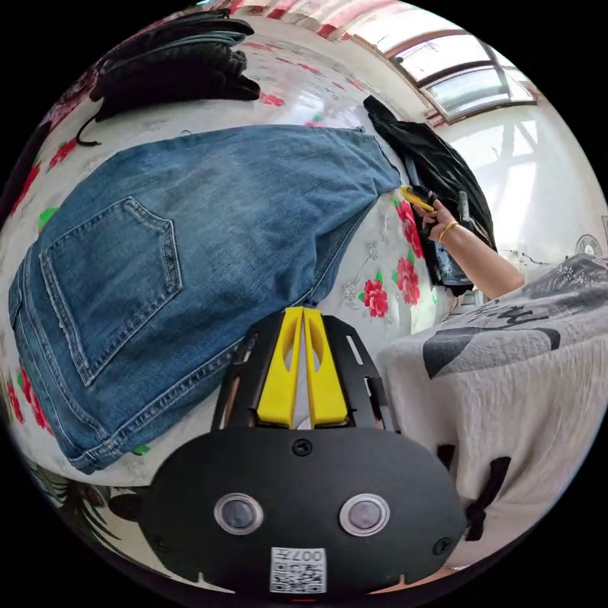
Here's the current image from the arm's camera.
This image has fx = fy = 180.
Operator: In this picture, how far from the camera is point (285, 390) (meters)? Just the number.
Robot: 0.070
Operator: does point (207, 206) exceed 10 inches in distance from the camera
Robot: No
